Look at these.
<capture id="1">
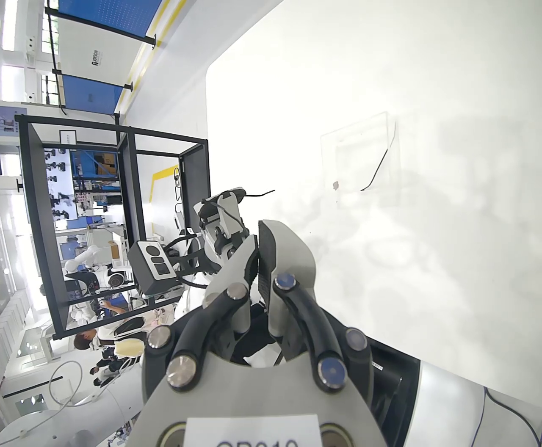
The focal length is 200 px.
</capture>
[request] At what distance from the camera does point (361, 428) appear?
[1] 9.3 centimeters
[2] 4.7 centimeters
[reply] 2
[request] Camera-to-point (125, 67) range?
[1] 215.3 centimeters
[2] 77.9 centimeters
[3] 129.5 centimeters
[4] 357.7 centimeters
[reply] 4
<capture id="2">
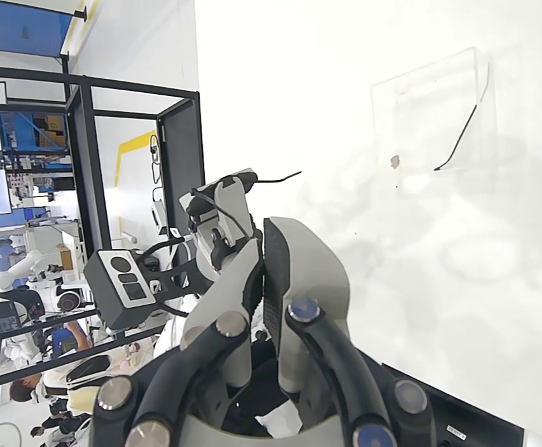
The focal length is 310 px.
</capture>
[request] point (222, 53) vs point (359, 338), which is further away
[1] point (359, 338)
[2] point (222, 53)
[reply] 2
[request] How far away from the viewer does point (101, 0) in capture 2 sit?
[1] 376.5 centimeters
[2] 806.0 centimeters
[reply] 1
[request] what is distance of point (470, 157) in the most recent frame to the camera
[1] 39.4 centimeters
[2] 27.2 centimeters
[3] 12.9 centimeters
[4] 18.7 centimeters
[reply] 2
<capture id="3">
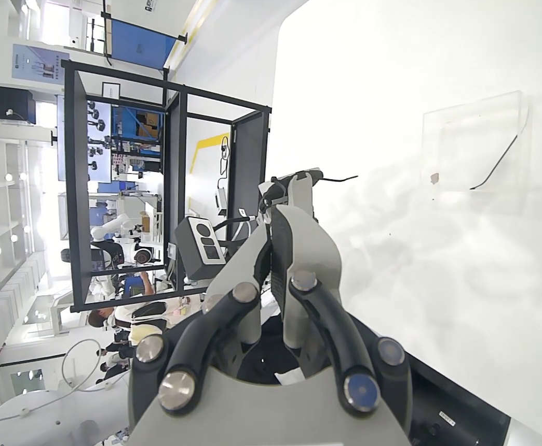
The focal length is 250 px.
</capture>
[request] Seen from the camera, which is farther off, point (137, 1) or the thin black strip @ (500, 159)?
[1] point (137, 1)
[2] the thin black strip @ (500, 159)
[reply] 1
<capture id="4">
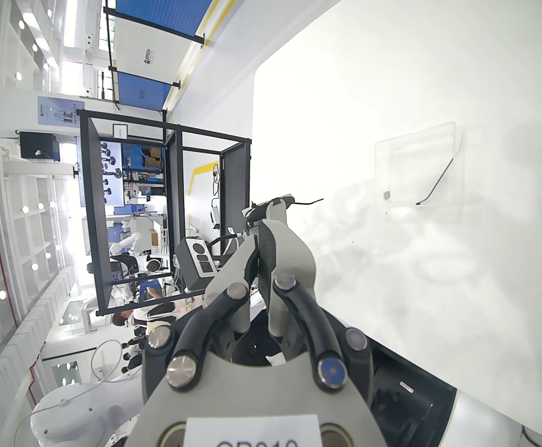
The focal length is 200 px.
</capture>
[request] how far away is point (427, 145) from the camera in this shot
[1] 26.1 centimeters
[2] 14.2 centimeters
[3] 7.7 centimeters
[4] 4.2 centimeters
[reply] 1
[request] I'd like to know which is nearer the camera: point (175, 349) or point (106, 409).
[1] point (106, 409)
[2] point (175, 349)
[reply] 2
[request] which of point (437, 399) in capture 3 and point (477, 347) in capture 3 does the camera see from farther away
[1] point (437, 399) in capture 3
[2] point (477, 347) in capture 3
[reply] 1
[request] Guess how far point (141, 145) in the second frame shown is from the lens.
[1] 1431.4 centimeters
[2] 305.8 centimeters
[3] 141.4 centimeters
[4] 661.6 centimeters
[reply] 2
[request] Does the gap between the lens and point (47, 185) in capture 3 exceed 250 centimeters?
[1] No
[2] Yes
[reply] 2
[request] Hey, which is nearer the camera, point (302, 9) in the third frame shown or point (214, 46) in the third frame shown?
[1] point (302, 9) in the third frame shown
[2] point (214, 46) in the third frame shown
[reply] 1
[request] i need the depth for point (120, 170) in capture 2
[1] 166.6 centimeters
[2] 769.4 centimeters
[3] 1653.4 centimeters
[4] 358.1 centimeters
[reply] 4
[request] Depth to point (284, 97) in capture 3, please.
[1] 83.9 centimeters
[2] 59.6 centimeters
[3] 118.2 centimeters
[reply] 2
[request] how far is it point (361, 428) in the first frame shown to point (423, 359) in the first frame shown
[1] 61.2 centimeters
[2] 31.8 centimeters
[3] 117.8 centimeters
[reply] 2
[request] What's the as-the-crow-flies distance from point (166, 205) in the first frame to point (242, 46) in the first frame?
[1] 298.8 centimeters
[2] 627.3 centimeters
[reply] 1
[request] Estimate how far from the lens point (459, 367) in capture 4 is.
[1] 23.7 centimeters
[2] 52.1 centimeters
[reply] 1
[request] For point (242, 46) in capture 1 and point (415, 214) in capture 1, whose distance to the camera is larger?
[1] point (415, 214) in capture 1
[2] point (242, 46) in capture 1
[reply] 2
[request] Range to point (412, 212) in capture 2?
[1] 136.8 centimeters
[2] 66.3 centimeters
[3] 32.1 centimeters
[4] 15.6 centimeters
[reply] 3
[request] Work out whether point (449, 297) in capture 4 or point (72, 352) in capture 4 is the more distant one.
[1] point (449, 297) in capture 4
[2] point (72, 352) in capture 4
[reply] 2
